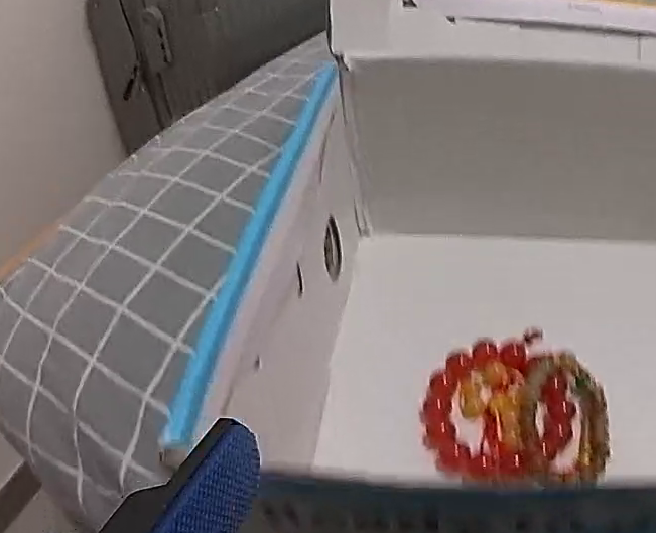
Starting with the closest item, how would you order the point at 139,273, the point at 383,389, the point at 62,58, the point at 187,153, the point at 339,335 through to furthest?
the point at 383,389 < the point at 339,335 < the point at 139,273 < the point at 187,153 < the point at 62,58

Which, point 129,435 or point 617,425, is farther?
point 129,435

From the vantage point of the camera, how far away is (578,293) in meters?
0.329

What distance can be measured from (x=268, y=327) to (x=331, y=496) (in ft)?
0.284

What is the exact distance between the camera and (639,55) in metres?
0.482

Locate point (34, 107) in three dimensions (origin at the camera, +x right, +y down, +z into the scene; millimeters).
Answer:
(-436, -216, 803)

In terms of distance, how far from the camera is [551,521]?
0.150 meters

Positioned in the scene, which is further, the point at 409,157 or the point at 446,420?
the point at 409,157

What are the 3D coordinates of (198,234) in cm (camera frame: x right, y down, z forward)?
(-8.7, -2.1, 40.6)

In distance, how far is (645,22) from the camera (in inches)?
18.73

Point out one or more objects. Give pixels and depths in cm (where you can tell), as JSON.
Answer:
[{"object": "red bead bracelet", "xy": [480, 412]}, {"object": "open white cardboard box", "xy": [611, 158], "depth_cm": 32.0}]

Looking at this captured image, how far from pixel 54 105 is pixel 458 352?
0.761 m

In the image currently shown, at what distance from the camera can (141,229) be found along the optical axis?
0.422m

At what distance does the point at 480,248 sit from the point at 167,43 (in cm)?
52.6

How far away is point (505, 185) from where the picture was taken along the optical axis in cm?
34.9

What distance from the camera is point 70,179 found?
0.893 metres

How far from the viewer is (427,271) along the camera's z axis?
0.361 m

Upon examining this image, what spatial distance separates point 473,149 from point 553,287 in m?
0.092
